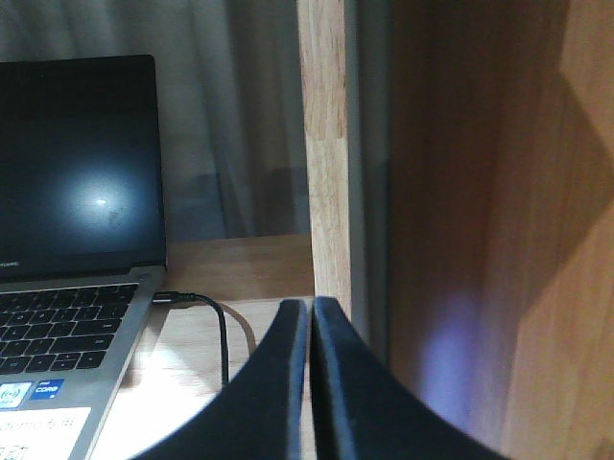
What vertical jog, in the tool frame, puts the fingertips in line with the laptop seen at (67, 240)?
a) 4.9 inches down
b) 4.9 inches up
a
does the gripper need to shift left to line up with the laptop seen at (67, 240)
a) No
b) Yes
b
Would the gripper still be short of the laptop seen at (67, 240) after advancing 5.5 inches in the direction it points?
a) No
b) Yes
b
